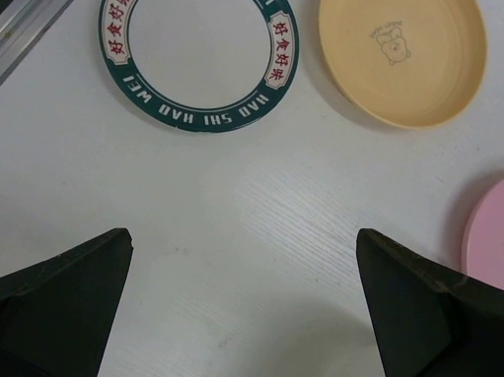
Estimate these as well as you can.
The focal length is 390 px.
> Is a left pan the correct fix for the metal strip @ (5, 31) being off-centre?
yes
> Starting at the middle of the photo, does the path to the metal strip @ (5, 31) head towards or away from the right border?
away from
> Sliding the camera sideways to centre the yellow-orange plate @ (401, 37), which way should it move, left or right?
right
